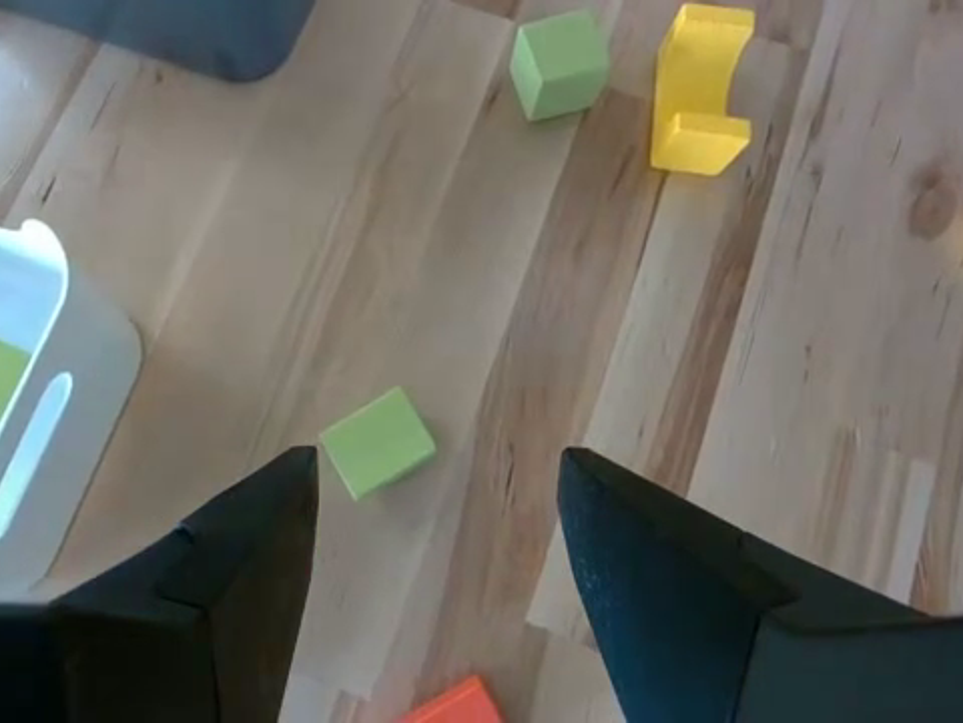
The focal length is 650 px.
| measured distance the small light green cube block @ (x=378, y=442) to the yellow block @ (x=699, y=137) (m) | 0.178 |
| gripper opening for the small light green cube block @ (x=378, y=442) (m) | 0.036 |
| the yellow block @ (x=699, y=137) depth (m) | 0.260 |
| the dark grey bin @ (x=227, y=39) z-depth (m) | 0.271 |
